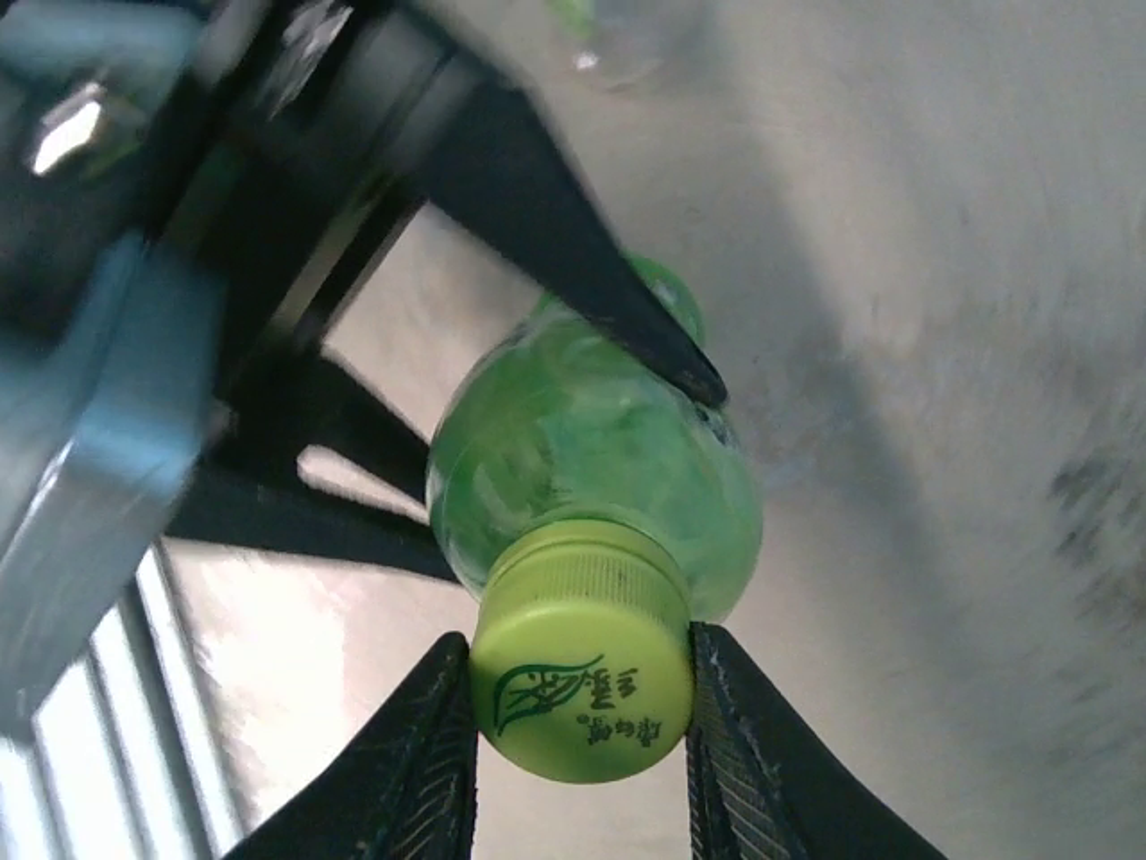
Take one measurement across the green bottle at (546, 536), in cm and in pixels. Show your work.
Physical size ≈ 5.9 cm
Edge pixels: (429, 487), (726, 612)
Size in the image = √((726 − 429)² + (612 − 487)²) = 322 px
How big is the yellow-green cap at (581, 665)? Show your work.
Physical size ≈ 3.4 cm
Edge pixels: (581, 520), (581, 782)
Size in the image = 782 − 520 = 262 px
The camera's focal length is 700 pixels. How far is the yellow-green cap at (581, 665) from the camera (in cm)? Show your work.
Depth = focal length × physical size ÷ size in the image = 700 × 3.4 ÷ 262 = 9.1 cm
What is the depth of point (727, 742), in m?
0.072
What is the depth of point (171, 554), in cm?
29.9
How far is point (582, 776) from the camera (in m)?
0.092
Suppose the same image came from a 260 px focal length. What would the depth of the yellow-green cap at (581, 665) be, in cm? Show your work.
Depth = focal length × physical size ÷ size in the image = 260 × 3.4 ÷ 262 = 3.4 cm
